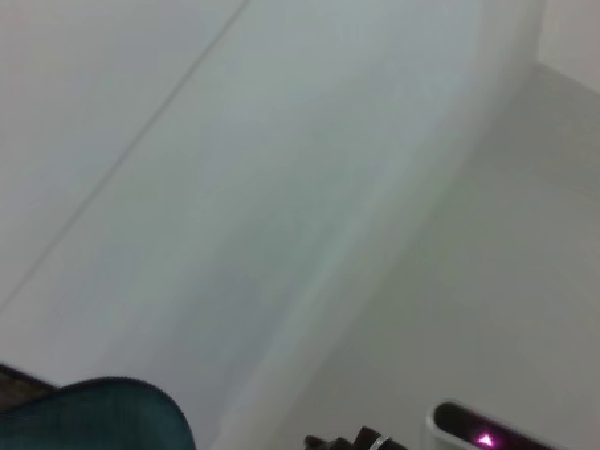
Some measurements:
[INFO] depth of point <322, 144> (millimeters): 1012
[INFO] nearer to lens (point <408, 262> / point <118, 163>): point <118, 163>
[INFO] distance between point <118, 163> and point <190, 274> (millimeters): 249
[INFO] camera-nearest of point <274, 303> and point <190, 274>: point <190, 274>
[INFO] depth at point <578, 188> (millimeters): 1597
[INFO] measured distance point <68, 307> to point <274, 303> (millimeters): 463
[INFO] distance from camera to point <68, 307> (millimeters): 745
